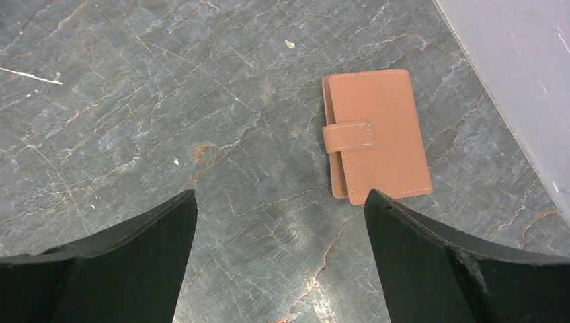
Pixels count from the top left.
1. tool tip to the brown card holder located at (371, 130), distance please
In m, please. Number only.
0.11
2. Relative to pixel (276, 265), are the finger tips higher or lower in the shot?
higher
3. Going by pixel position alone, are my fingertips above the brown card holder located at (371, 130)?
no
